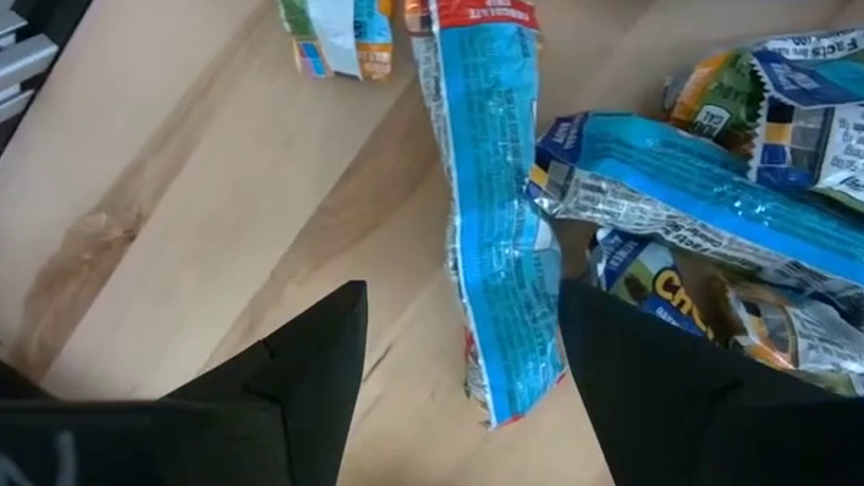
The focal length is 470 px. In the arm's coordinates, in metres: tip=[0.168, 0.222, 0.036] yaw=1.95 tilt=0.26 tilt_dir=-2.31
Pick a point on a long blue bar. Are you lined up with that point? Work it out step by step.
Long blue bar: pixel (492, 212)
Spot straight below the gripper: (476, 280)
Gap right in the picture ≈ 0.004 m
Gap up in the picture ≈ 0.019 m
Picture right, in the arm's axes = (cos(yaw), sin(yaw)) = (cos(1.95), sin(1.95)) = (-0.370, 0.929)
Picture up, in the arm's axes = (-sin(yaw), cos(yaw)) = (-0.929, -0.370)
Move = gap right × picture right + gap up × picture up = 0.004 × (-0.370, 0.929) + 0.019 × (-0.929, -0.370) = (-0.019, -0.003) m
Target = tip + move = (0.168, 0.222) + (-0.019, -0.003) = (0.149, 0.219) m
Distance to move = √((-0.019)² + (-0.003)²) = 0.019 m
Lined up (within 0.02 m)? 0.019 < 0.02, so yes
